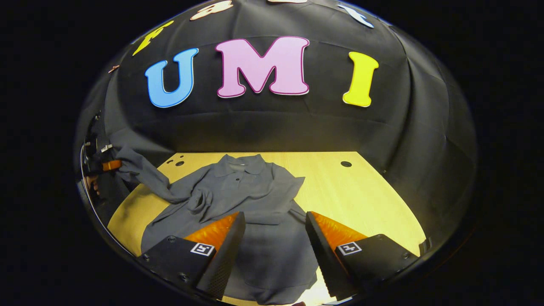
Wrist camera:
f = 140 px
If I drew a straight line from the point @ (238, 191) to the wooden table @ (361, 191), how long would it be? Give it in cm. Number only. 42.7
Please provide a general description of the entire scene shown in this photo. The photo is a wide, rounded view of a light wood-coloured table with a dark collared garment lying on it, and the two orange and black fingers of a gripper reach in from the bottom edge. Behind the table hangs dark fabric bearing large colourful letters, including a blue U, a pink M and a yellow I.
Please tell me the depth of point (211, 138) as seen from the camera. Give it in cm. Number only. 61.9
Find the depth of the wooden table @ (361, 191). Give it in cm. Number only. 39.2
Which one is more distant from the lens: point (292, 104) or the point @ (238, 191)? point (292, 104)
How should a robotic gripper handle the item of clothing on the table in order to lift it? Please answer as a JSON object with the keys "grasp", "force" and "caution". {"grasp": "pinch a fold or edge of the fabric between the two fingers", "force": "gentle but firm enough to prevent slipping", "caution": "lift slowly so that the fabric does not snag or bunch up"}
